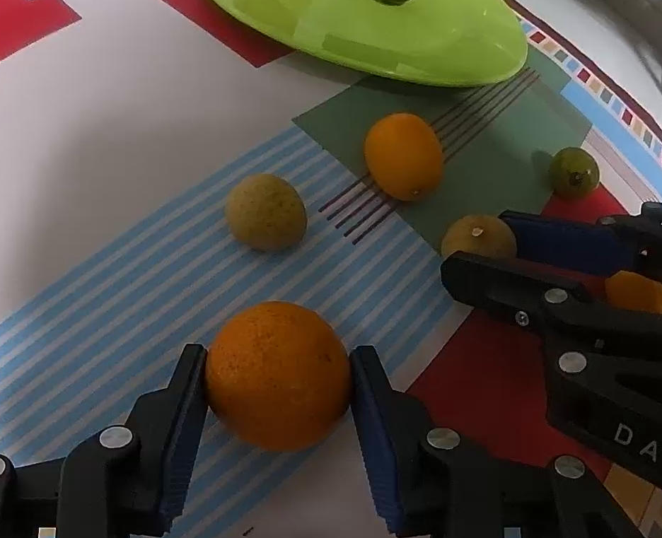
- How far does the camera sit from point (432, 80) in centimeters?
- Estimated at 19.0cm.
- whether point (587, 112) is farther from the viewer than point (590, 161)
True or false?
- true
- From where the camera sits, does point (117, 285) lie nearer than point (181, 147)? True or false?
- true
- In three-dimensional space, how far apart are point (450, 459) and point (590, 161) in centimeters?
- Straight line: 18.6cm.
- If I'm looking through this camera, how far away is point (450, 459) in centimeters?
- Point (450, 459) sits about 7.3cm away.
